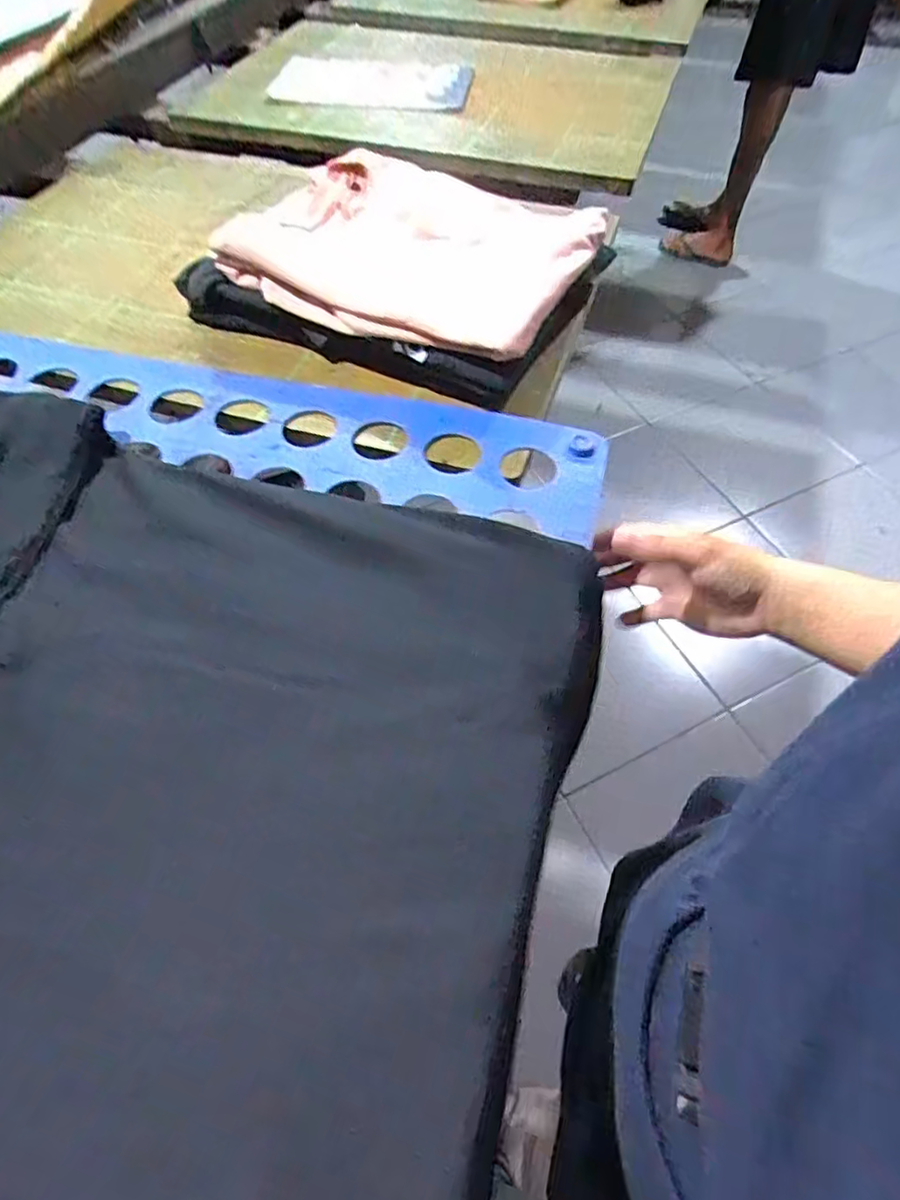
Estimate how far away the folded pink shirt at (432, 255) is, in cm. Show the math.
Edges: (221, 224), (555, 307)
True size ≈ 28.0 cm
Size in the image = √((555 - 221)² + (307 - 224)²) = 344 px
Focal length ≈ 650 px
Depth = focal length · true size / size in the image = 650 · 28.0 / 344 = 52.9 cm
